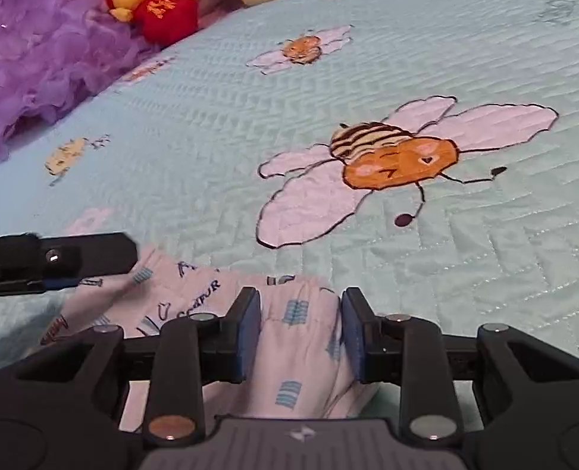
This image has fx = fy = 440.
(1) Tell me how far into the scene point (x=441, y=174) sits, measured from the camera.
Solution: 22.7 cm
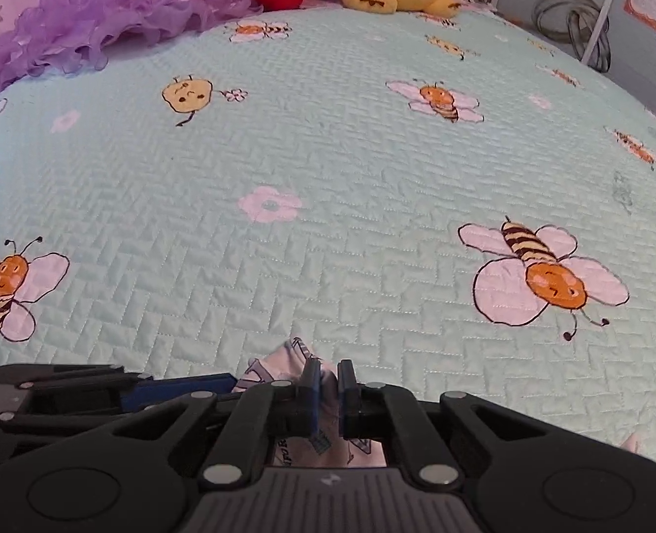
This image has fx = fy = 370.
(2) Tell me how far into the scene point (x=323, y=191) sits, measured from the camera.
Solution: 32.8 cm
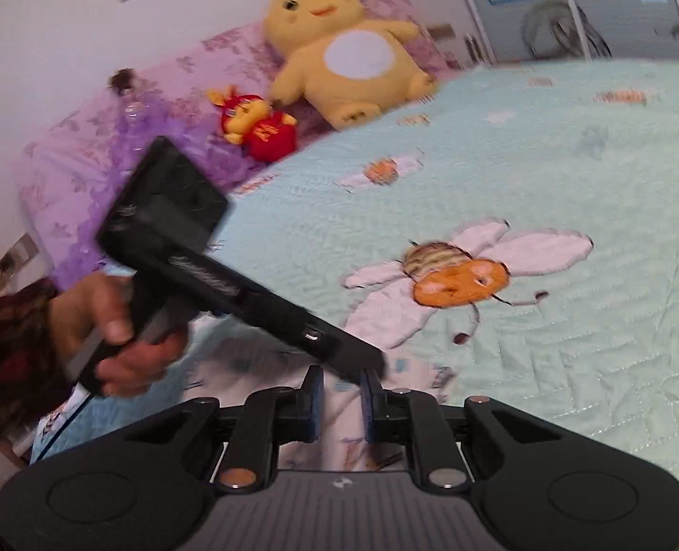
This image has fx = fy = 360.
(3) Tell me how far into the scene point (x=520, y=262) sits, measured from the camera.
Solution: 22.7 cm
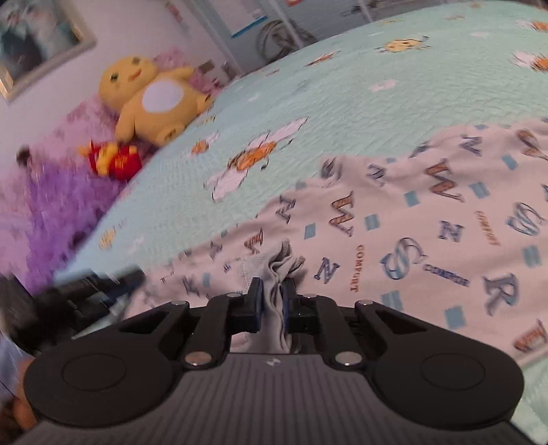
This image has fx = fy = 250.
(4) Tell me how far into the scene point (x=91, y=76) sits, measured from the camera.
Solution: 101.6 cm
